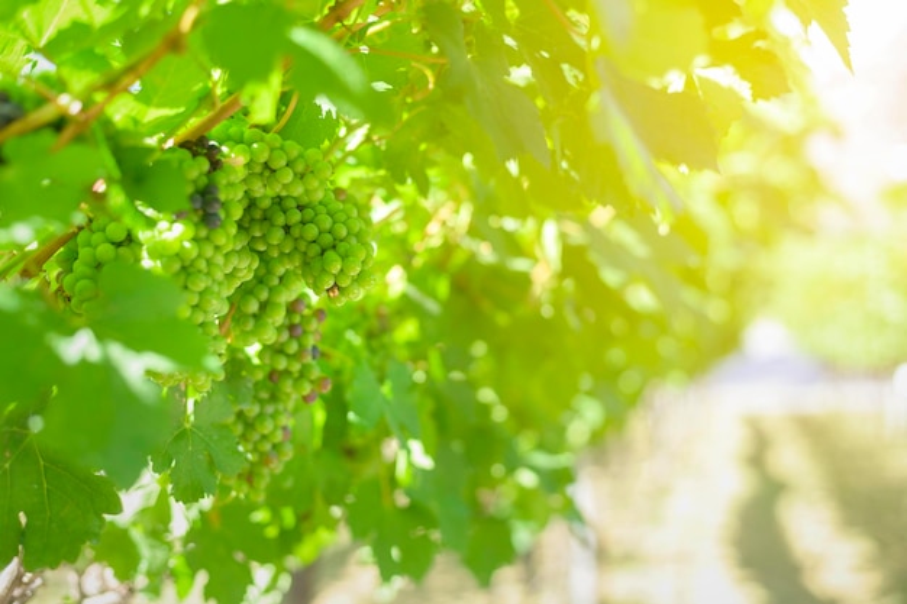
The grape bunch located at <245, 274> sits 0.888m from the camera.
